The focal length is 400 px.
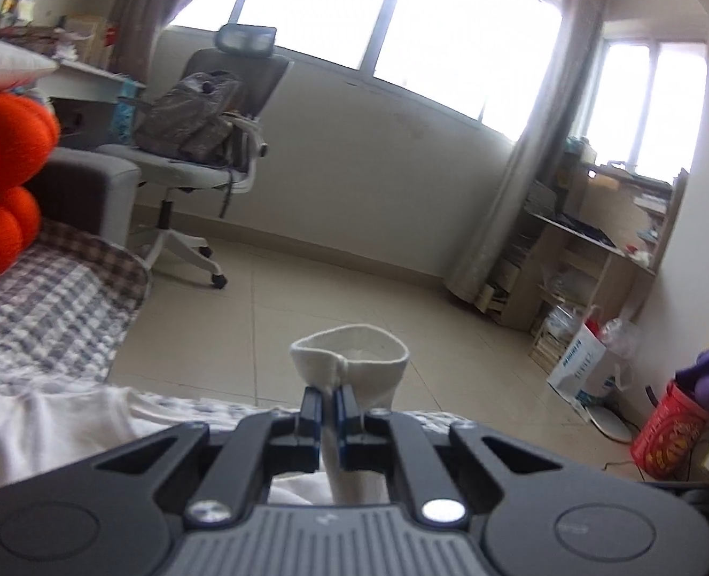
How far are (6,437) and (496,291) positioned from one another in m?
2.358

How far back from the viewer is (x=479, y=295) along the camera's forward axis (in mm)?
2349

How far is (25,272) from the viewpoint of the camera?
0.418m

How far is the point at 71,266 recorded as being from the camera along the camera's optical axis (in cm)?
50.2

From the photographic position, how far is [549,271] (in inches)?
87.49

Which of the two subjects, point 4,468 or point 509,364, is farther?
point 509,364

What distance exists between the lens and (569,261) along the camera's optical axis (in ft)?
7.146

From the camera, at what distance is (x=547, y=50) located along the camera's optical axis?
2.169 meters

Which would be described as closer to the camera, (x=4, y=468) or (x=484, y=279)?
(x=4, y=468)

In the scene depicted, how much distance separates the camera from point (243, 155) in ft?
4.706

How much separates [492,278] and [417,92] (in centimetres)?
120.7

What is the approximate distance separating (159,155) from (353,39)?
1.330 m

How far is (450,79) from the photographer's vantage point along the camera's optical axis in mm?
2137

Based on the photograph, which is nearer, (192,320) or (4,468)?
(4,468)

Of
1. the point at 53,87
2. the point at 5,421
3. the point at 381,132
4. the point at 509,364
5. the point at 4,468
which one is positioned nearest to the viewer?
the point at 4,468

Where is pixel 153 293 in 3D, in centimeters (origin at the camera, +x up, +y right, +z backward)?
(-1.4, -71.2, -130.1)

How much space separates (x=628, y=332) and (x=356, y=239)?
1545 mm

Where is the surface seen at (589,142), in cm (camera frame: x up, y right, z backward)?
(94.8, 154.2, -216.7)

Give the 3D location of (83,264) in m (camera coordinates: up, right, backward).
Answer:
(0.041, -0.426, -0.529)

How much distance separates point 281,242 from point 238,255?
31.3 cm

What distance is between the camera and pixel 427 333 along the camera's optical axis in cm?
184.4

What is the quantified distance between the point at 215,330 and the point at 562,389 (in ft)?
5.029

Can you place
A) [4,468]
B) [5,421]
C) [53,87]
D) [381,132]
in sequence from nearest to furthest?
[4,468]
[5,421]
[53,87]
[381,132]
